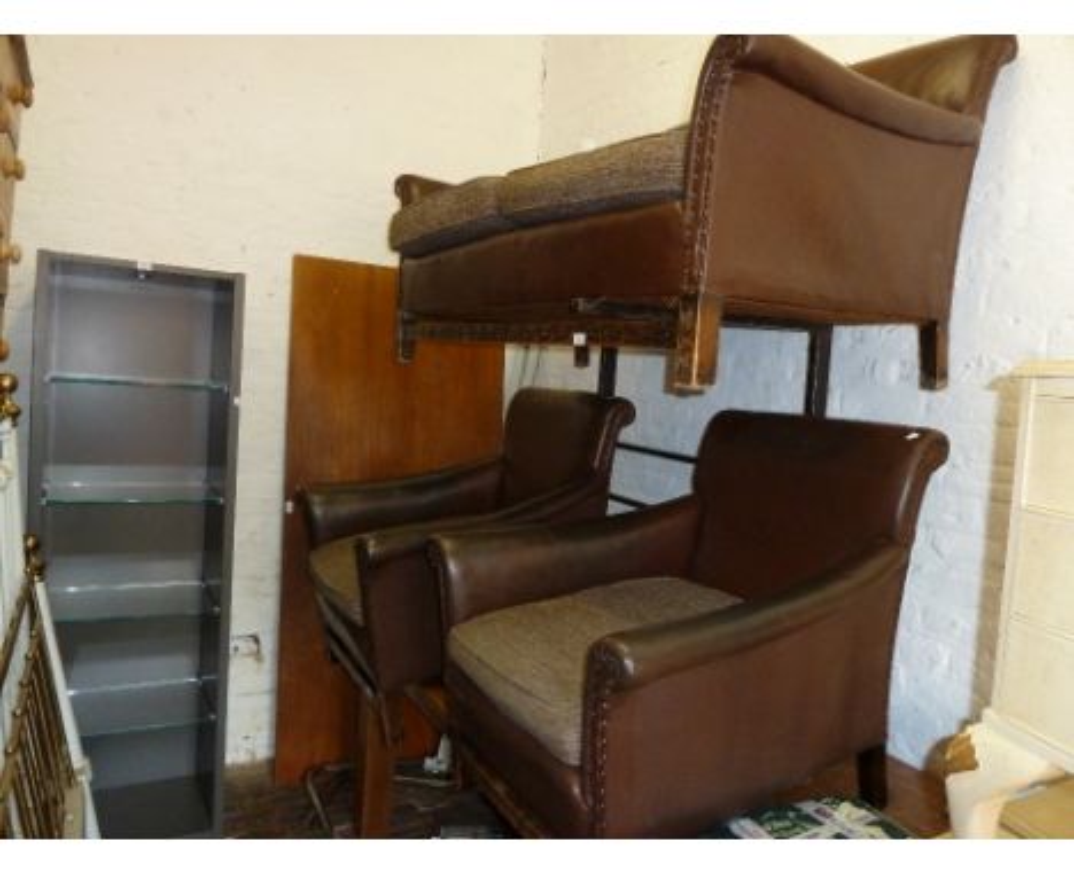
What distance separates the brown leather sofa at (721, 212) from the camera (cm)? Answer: ~186.1 centimetres
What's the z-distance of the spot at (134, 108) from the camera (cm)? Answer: ~312.6 centimetres
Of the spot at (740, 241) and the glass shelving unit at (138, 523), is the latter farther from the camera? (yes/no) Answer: yes
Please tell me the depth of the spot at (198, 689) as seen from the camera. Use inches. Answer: ~126.6 inches
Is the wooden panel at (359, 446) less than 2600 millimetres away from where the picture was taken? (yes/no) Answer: no
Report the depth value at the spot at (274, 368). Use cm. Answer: ~337.0 centimetres
